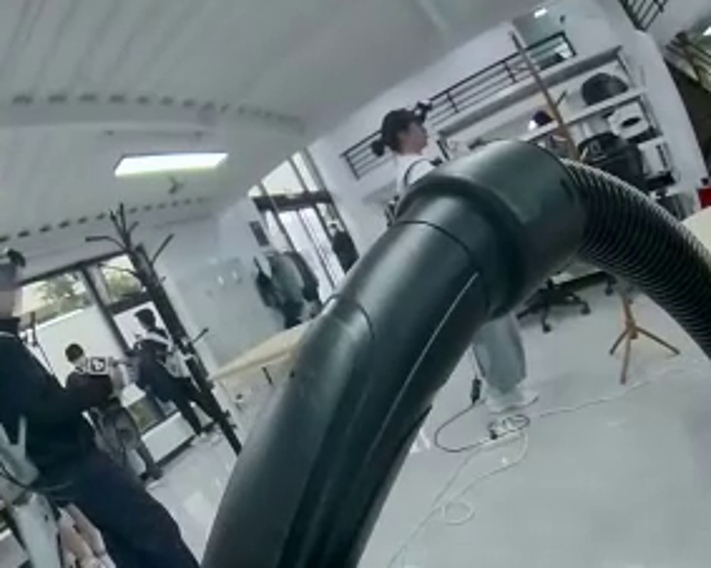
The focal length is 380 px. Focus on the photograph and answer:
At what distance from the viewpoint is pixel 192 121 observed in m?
3.069

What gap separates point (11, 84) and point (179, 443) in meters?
3.638

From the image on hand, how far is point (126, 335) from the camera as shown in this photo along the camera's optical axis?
12.914ft

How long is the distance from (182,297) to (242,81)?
8.449ft

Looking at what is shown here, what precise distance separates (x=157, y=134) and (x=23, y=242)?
5.943 feet

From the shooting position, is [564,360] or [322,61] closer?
[564,360]

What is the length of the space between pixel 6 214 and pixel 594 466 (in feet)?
14.375

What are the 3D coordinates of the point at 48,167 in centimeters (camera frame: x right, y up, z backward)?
(-235.7, 111.1, -252.3)

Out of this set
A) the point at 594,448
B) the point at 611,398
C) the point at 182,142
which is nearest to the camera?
the point at 594,448

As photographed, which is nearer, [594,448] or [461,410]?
[594,448]

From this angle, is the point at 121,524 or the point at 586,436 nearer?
the point at 121,524

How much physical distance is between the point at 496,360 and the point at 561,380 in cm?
43.9

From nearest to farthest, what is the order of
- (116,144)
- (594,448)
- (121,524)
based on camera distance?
(121,524) → (594,448) → (116,144)

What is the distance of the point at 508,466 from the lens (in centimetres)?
148.4

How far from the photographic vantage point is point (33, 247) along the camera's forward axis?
3.177 metres

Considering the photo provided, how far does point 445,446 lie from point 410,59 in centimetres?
406.4

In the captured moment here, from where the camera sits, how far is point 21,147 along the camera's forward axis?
2103mm

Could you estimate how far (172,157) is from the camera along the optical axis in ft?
9.808

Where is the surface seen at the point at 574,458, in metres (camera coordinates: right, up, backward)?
(0.897, -0.625, -1.364)

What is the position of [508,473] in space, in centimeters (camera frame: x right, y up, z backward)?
(66.1, -73.0, -143.2)

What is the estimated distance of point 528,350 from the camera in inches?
100.74

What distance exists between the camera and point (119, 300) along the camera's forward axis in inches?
158.11

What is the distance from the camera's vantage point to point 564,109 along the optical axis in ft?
11.394
